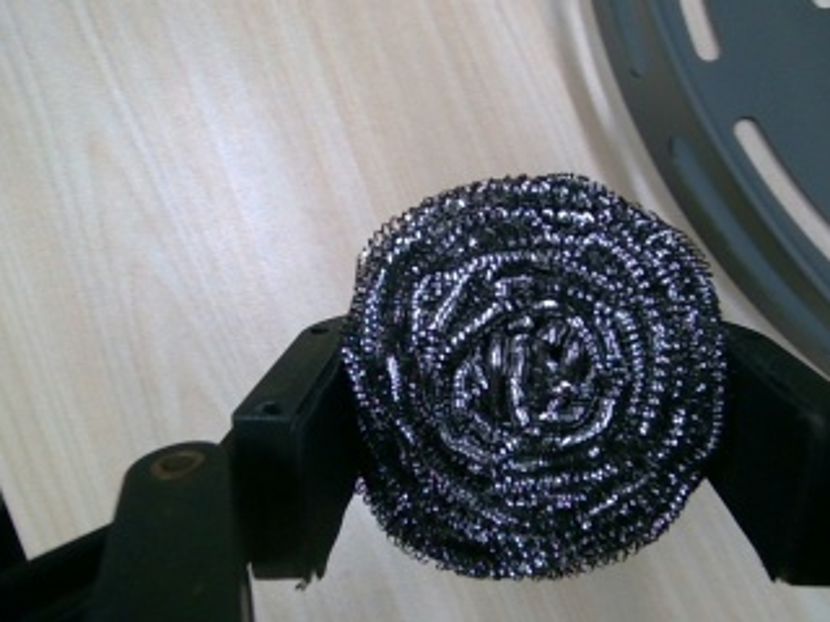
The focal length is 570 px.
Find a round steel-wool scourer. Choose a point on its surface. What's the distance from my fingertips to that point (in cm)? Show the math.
Where the fingertips would meet: pixel (515, 343), depth ~ 11.2 cm
Round steel-wool scourer: pixel (535, 345), depth ~ 7.6 cm
Ahead = object depth - fingertip depth = 7.6 - 11.2 = -3.6 cm
Right of the fingertips ~ 0.0 cm
Down from the fingertips ~ -0.2 cm
Total distance = sqrt(ahead**2 + right**2 + down**2) = sqrt((-3.6)**2 + 0.0**2 + (-0.2)**2) = 3.6 cm
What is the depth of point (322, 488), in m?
0.074
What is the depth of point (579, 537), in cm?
7.8
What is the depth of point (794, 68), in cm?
17.7
